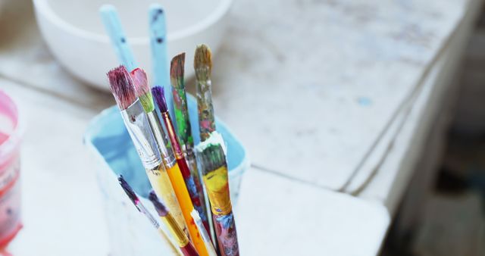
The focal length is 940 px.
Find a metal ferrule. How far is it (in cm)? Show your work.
Location: (142, 135)
Edges: (130, 105), (154, 167)
Span in the image = √((154 - 130)² + (167 - 105)²) = 66 px
True span ≈ 4.1 cm
Distance from the camera = focal length × true span / span in the image = 940 × 4.1 / 66 = 58.4 cm
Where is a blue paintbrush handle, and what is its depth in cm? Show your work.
Location: (160, 52)
Edges: (154, 4), (170, 115)
Span in the image = √((170 - 154)² + (115 - 4)²) = 112 px
True span ≈ 8.2 cm
Distance from the camera = focal length × true span / span in the image = 940 × 8.2 / 112 = 68.8 cm
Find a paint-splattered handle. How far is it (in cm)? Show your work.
Location: (198, 188)
Edges: (190, 151), (208, 231)
Span in the image = √((208 - 190)² + (231 - 151)²) = 82 px
True span ≈ 5.6 cm
Distance from the camera = focal length × true span / span in the image = 940 × 5.6 / 82 = 64.2 cm
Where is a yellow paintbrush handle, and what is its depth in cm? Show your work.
Location: (167, 194)
Edges: (154, 170), (187, 232)
Span in the image = √((187 - 154)² + (232 - 170)²) = 70 px
True span ≈ 4.5 cm
Distance from the camera = focal length × true span / span in the image = 940 × 4.5 / 70 = 60.4 cm
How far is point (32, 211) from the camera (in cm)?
74.7
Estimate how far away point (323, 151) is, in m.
0.825
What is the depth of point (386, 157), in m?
0.830
